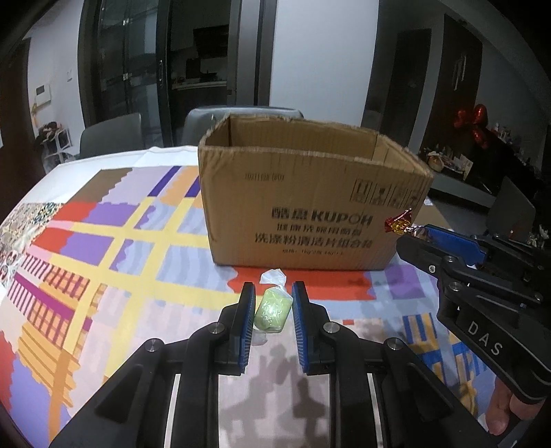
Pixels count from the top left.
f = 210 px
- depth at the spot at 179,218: 33 cm
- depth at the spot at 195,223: 32 cm
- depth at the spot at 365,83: 96 cm
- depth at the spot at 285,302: 12 cm
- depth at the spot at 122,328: 18 cm
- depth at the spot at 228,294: 24 cm
